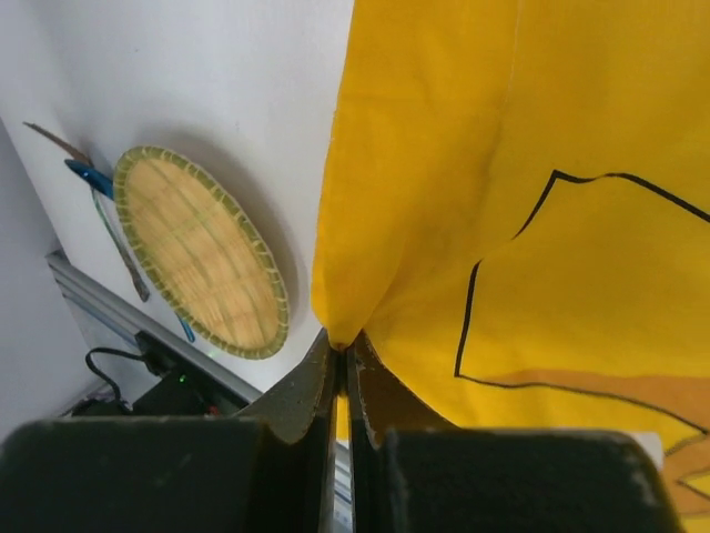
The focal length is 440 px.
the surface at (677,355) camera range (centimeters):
15.6
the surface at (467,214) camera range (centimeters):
17.5
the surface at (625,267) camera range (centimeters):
15.5
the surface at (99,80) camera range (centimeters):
30.7
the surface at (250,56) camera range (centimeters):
21.8
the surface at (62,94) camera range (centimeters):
34.7
